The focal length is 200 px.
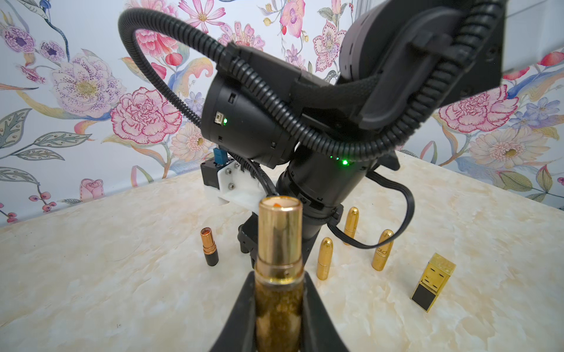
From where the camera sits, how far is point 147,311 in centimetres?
26.9

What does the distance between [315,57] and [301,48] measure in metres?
0.074

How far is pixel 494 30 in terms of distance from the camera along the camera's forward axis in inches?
3.20

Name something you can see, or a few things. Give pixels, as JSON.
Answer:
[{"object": "lipstick", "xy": [279, 241]}]

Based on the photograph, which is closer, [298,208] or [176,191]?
[298,208]

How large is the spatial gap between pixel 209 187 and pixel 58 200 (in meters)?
0.522

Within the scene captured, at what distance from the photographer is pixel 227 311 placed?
26.9 centimetres

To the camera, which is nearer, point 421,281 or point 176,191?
point 421,281

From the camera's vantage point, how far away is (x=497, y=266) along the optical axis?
32.5 centimetres

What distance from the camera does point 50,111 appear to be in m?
0.406

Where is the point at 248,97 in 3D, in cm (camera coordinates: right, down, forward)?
(-1.9, -4.1, 11.9)

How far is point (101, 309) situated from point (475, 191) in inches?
30.67

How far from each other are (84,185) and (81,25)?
0.328 m

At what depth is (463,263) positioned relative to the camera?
329 millimetres

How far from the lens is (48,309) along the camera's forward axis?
271 millimetres

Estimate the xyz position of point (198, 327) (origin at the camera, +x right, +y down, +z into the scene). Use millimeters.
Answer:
(-103, 188, 253)

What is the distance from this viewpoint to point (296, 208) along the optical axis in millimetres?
70

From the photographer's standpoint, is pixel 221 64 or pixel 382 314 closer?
pixel 221 64
